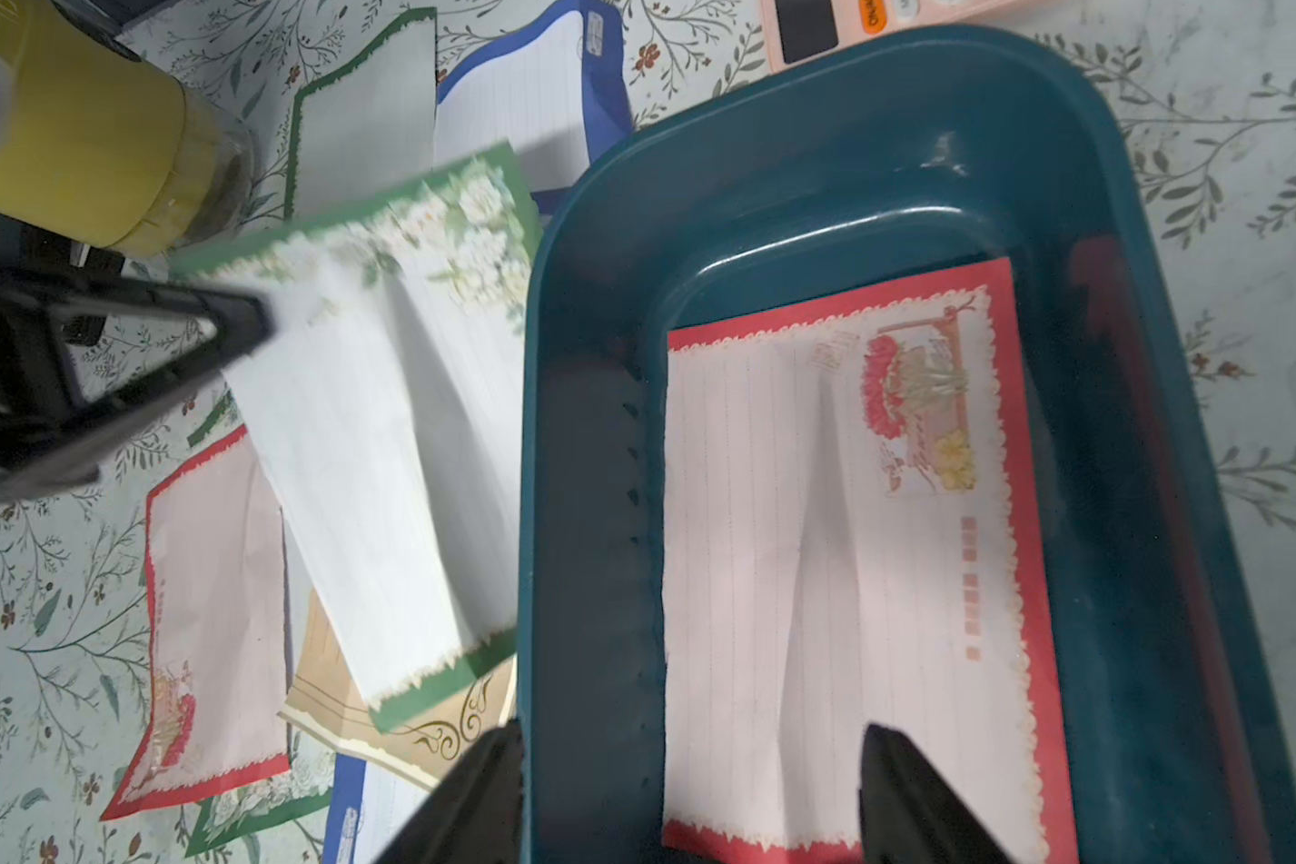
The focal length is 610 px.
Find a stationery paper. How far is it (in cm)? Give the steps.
Pixel: (854, 563)
Edges: (664, 627), (1044, 584)
Span in the image = sqrt((1044 - 664)^2 + (627 - 584)^2) = 382 px
Actual span: about 12.2 cm
Distance from the camera = focal length * actual span / span in the image = 610 * 12.2 / 382 = 19.5 cm
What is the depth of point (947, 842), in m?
0.073
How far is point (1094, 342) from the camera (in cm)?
15.7
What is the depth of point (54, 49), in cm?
30.1
